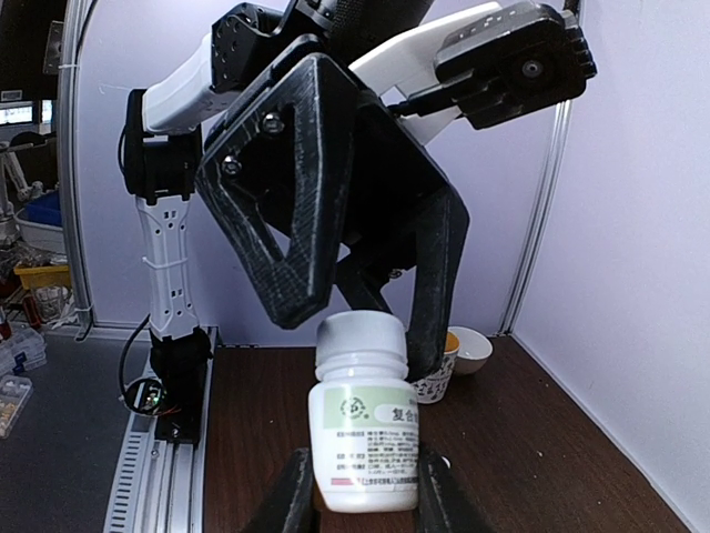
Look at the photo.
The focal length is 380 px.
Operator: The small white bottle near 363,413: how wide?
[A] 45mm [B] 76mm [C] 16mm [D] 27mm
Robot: D
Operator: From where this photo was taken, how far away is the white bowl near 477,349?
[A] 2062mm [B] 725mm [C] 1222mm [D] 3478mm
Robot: B
